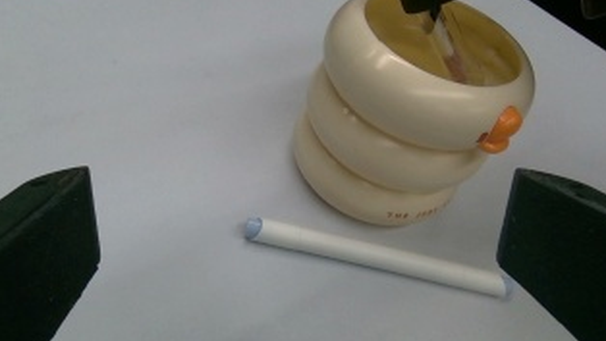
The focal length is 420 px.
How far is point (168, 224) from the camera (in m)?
0.217
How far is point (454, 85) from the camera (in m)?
0.170
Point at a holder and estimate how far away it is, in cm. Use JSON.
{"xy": [402, 130], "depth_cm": 18.0}
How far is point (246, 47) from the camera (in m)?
0.327
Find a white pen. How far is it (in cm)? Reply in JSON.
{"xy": [373, 257], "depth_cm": 21.7}
